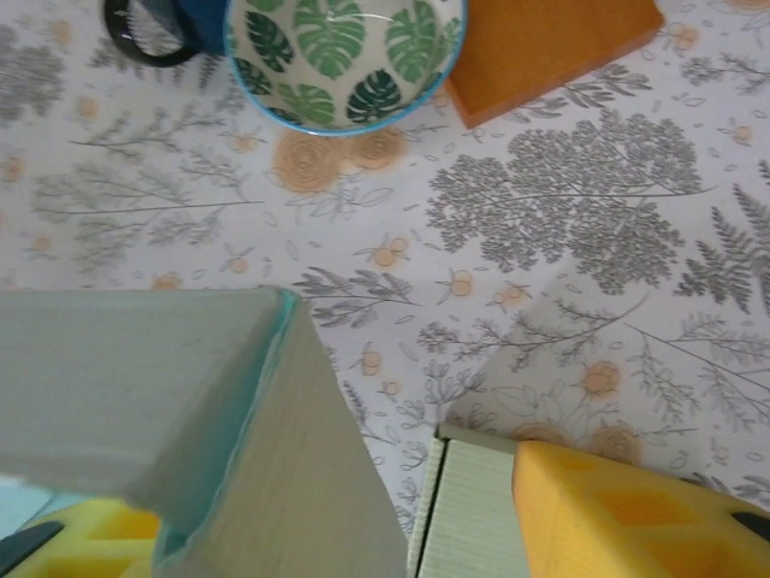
- Is the dark blue mug at (194, 21) more than 7.3 inches distant from the gripper fingertips along a straight line?
- yes
- To get to the dark blue mug at (194, 21), must the leaf-pattern bowl at (332, 66) move right or left in the picture?
- left
- Would the gripper's fingertips stop short of the leaf-pattern bowl at (332, 66) on a forward move of 17 inches?
- no
- Which vertical direction in the image leads the gripper away from the leaf-pattern bowl at (332, 66)?
- down
